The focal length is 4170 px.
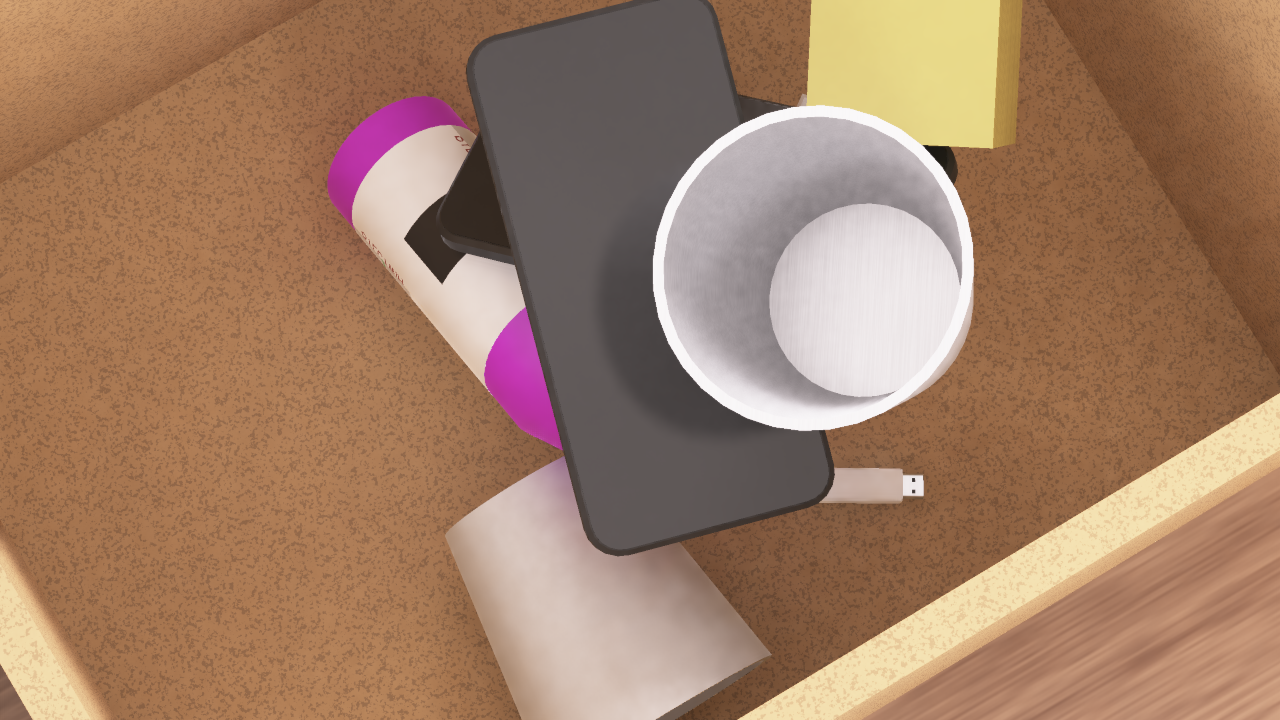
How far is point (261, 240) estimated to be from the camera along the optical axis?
1.33 meters

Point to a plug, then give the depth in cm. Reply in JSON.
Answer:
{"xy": [874, 486], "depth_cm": 131.9}

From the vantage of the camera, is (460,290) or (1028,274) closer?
(460,290)

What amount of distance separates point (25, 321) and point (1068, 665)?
34.9 centimetres

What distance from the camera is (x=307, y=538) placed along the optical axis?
1.32m

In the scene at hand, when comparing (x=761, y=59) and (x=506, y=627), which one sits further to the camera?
(x=761, y=59)

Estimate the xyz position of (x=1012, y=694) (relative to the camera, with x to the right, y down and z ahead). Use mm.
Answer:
(118, 106, 1321)

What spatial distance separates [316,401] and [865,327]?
0.21m

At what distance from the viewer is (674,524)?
47.72 inches

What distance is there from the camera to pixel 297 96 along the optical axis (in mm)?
1339

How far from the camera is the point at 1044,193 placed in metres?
1.34

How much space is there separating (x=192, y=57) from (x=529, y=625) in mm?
218

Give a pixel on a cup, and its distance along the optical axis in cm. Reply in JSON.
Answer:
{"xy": [594, 612], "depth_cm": 124.2}

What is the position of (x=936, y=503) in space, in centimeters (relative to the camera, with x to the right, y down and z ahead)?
(9.4, 4.6, 132.7)

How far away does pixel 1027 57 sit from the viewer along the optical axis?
1.35 metres

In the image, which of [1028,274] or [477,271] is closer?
[477,271]

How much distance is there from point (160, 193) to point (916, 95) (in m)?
0.28

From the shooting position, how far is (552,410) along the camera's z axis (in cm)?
123.9

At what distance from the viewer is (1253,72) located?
119.2cm
